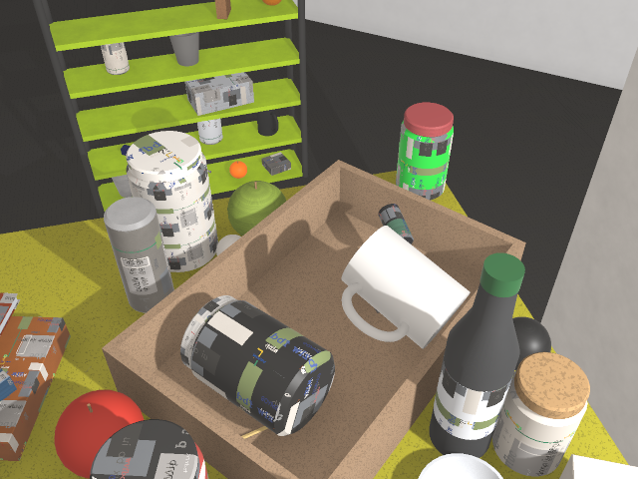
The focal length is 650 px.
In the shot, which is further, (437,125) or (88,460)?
(437,125)

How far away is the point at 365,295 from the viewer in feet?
2.178

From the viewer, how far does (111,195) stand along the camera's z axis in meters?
2.208

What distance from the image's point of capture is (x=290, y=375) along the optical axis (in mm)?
575

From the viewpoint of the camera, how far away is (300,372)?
0.576 metres

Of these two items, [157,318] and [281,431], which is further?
[157,318]

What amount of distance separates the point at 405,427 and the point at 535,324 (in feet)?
0.567

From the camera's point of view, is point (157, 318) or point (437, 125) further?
point (437, 125)

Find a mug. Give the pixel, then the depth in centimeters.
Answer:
(400,288), 63.7 centimeters

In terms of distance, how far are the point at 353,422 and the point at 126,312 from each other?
0.294 meters

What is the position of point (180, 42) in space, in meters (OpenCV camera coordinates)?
(-0.401, -0.573, 1.903)

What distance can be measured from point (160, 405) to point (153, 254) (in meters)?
0.167

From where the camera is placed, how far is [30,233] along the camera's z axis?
2.796 ft

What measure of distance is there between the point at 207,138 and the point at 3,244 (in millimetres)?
1353

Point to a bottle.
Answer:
[478,362]

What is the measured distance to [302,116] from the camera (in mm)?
2132

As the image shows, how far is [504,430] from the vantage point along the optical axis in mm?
585

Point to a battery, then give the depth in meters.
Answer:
(395,221), 0.749 meters

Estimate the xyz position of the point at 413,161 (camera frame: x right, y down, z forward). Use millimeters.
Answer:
(123, -102, 850)

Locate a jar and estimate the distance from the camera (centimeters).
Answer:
(258, 363), 58.7 centimeters

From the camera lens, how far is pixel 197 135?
2.212 m
